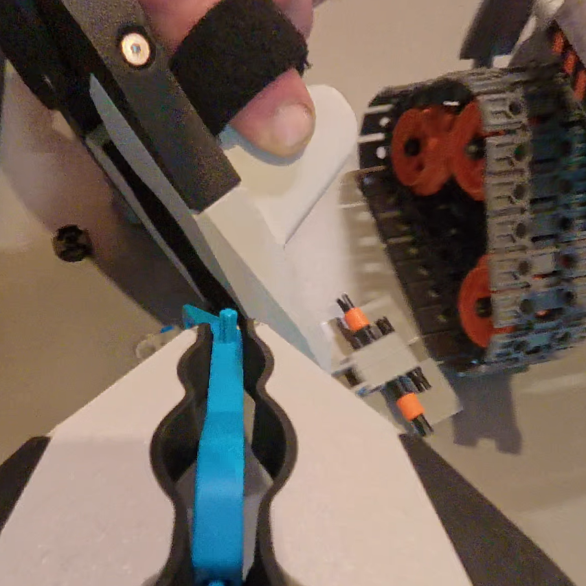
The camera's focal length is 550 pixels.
depth reading for the spot at pixel (298, 249):
249 millimeters
the spot at pixel (549, 367) camera depth:
237 millimeters
the spot at pixel (467, 17) range from camera:
352 millimeters
farther item, the spot at pixel (516, 465) vs the spot at pixel (50, 512):
The spot at pixel (516, 465)
line length the spot at pixel (50, 512) to the spot at pixel (549, 367):
215 millimeters
lens-to-spot at pixel (82, 301) distance:
217 millimeters
estimated 3D distance, the spot at pixel (298, 249) to the spot at pixel (516, 465):
122 millimeters
